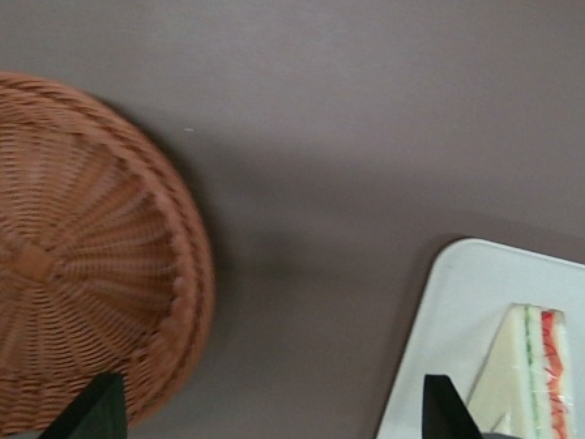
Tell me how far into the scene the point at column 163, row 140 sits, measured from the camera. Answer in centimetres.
Approx. 40.6 cm
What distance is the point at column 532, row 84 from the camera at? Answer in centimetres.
Approx. 39.3 cm
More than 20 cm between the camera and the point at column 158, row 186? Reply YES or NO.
YES
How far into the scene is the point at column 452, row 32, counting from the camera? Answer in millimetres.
Approx. 385 mm
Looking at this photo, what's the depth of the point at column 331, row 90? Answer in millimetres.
Approx. 396 mm
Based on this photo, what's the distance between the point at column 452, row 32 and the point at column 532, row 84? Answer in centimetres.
Approx. 7.7 cm
